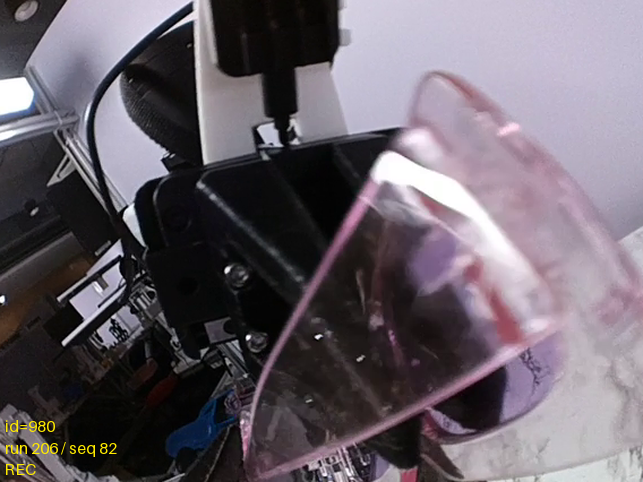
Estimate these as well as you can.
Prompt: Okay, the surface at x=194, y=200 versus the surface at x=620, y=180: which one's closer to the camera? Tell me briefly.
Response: The surface at x=194, y=200 is closest.

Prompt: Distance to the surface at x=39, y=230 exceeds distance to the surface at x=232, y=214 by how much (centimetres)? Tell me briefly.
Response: Around 383.8 cm, I think.

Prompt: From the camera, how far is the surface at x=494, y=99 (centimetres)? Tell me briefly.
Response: Roughly 50.4 cm.

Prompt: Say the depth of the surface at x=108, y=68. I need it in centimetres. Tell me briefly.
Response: 59.9 cm, roughly.

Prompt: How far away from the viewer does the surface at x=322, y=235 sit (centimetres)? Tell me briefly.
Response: Roughly 7.8 cm from the viewpoint.

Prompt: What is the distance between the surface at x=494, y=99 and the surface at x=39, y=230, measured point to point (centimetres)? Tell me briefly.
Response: Somewhere around 503.8 cm.

